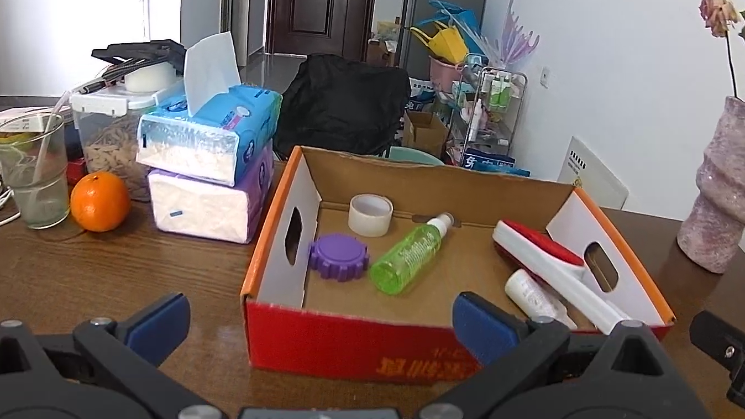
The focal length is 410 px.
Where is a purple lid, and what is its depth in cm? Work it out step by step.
Position in the image: (338, 258)
Endpoints: (309, 257), (368, 257)
Size in the image = 368 − 309 = 59 px
True size ≈ 5.2 cm
Distance = focal length × true size / size in the image = 410 × 5.2 / 59 = 36.1 cm
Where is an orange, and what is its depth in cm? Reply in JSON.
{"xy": [98, 200], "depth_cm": 35.9}
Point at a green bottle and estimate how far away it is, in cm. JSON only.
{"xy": [402, 263], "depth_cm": 33.8}
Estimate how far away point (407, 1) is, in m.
2.669
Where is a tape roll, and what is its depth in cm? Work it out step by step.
Position in the image: (368, 210)
Endpoints: (349, 212), (390, 218)
Size in the image = √((390 − 349)² + (218 − 212)²) = 41 px
True size ≈ 4.2 cm
Distance = focal length × true size / size in the image = 410 × 4.2 / 41 = 42.0 cm
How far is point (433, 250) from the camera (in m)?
0.373
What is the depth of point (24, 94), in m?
2.688
